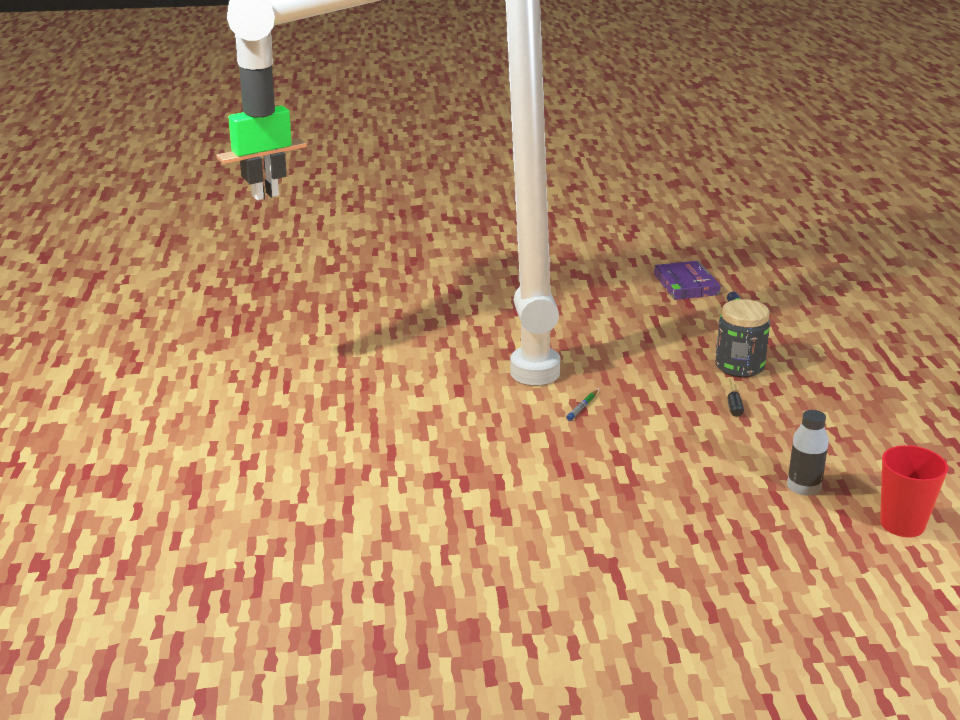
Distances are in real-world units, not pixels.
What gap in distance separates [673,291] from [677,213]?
0.41 meters

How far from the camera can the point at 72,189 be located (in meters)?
2.66

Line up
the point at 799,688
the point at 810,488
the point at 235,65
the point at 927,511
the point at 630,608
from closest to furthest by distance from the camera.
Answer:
the point at 799,688, the point at 630,608, the point at 927,511, the point at 810,488, the point at 235,65

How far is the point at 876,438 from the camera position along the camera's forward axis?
1743 millimetres

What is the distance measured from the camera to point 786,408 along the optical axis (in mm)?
1818

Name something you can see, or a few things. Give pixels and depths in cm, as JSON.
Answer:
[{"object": "cup", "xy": [910, 494], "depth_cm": 149.9}, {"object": "pencil", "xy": [581, 406], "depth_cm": 181.4}]

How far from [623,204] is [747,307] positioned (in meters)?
0.72

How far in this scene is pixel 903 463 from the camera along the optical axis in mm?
1558

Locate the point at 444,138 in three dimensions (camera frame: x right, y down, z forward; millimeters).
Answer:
(-87, -544, 2933)

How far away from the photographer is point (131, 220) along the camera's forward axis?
8.195ft

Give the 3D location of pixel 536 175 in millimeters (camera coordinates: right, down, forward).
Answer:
(82, -267, 1728)

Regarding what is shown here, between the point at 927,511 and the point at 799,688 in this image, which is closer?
the point at 799,688

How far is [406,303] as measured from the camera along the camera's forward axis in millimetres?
2145

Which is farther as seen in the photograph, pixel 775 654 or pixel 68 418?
pixel 68 418

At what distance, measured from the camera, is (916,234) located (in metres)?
2.39

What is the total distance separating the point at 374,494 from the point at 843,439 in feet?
2.25

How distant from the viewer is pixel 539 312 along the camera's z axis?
1826 millimetres

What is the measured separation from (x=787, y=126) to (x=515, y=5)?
5.102 ft
